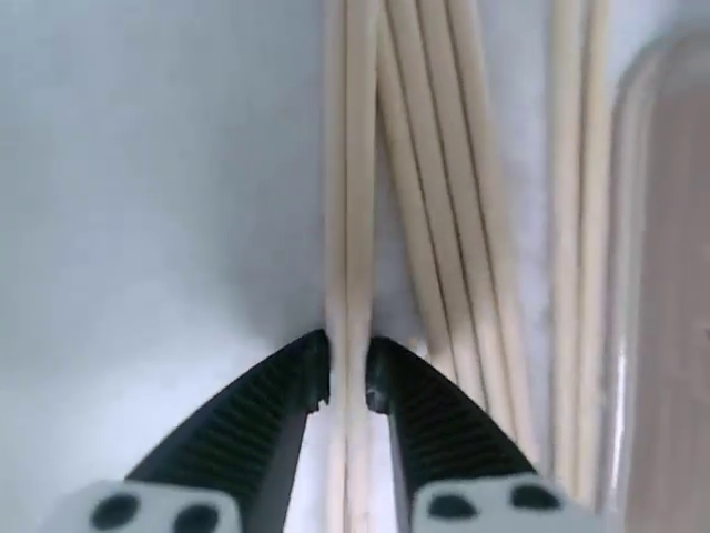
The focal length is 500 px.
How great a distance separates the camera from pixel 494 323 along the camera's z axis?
139 millimetres

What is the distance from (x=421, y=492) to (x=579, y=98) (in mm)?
107

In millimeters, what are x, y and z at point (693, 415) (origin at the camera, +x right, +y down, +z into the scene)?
(106, 48, 161)

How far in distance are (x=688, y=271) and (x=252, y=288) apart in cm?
13.0

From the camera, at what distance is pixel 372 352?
0.421 feet

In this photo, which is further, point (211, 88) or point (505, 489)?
point (211, 88)

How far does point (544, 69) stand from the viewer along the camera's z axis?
133 millimetres

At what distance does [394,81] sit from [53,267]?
0.095 metres

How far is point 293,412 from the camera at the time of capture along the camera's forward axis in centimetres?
10.7

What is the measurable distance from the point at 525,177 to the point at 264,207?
0.236ft

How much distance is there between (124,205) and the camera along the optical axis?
4.75 inches

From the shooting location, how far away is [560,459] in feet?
0.510

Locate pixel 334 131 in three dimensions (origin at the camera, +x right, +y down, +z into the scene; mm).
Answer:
(-7, -33, 121)

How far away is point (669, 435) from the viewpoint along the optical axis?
15.8 centimetres

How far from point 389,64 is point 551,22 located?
47 mm

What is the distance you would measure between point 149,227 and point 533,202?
102mm

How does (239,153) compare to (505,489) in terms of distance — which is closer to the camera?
(505,489)

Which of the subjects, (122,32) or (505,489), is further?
(122,32)

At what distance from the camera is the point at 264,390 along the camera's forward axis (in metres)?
0.107

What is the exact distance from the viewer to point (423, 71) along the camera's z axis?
0.119 m

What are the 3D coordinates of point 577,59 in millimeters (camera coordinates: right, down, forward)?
(55, -54, 131)
